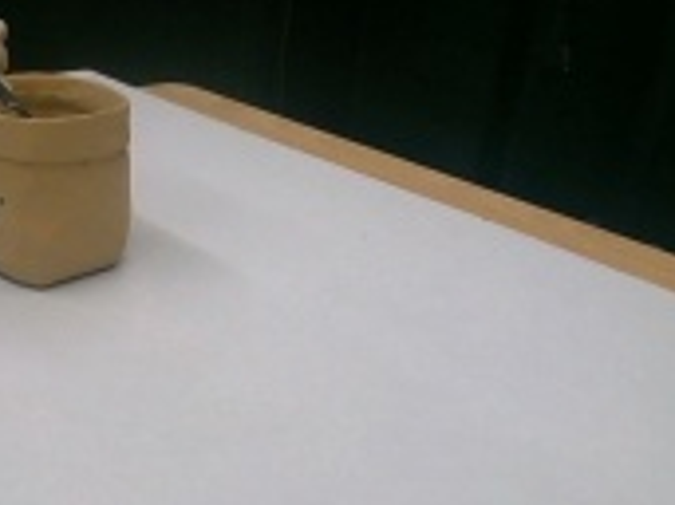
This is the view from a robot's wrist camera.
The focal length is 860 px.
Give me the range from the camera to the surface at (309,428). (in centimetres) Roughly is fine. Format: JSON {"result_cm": 30}
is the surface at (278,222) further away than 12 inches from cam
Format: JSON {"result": true}
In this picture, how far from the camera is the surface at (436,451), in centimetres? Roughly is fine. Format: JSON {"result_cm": 30}
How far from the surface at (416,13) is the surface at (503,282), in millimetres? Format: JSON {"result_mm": 1269}
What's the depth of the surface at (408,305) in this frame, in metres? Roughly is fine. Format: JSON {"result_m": 0.40}
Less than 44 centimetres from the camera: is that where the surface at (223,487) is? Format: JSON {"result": true}
